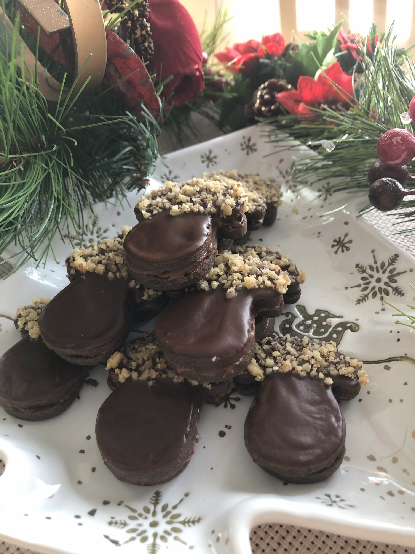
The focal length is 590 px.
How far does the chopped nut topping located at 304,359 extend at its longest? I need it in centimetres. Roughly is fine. 5 cm
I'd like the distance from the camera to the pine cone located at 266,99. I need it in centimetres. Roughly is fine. 36 cm
